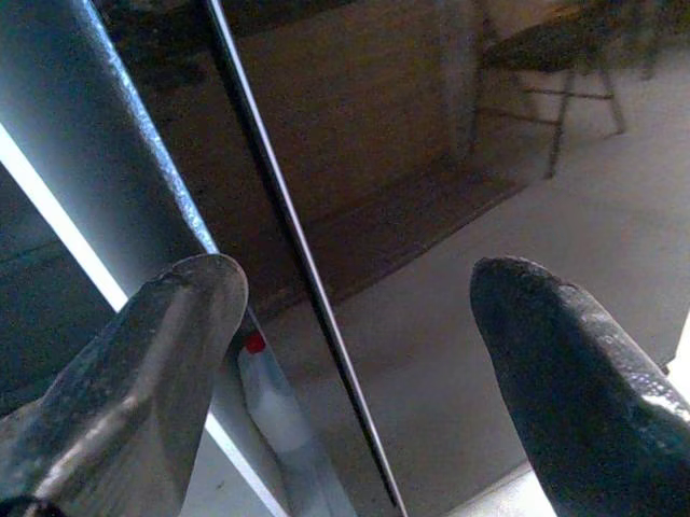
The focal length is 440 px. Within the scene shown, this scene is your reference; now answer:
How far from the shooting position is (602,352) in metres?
0.06

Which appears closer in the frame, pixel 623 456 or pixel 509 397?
pixel 623 456

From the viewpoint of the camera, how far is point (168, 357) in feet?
0.20

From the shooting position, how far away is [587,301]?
7.2cm

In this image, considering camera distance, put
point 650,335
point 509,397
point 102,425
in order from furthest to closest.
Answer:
point 650,335
point 509,397
point 102,425

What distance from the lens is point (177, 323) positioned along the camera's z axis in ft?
0.22

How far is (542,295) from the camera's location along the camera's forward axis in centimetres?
7.4

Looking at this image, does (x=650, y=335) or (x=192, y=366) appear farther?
(x=650, y=335)

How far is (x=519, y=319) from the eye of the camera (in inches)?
3.07

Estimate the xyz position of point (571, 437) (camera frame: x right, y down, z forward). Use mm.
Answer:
(34, 28, 65)

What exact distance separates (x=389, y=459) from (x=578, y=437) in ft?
1.81

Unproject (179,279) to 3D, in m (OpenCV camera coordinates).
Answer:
(-0.030, 0.005, 0.079)

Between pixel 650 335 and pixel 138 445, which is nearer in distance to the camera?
pixel 138 445

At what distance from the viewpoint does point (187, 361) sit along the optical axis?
6.7 centimetres

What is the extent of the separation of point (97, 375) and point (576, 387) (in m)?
0.07

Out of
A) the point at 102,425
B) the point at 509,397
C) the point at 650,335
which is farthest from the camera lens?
the point at 650,335

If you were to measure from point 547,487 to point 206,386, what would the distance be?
0.199 ft

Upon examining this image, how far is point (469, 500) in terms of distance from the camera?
28.31 inches

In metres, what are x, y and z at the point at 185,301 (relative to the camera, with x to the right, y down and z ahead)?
(-0.026, 0.008, 0.073)

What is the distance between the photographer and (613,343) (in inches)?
2.46

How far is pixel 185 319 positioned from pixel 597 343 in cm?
6.2
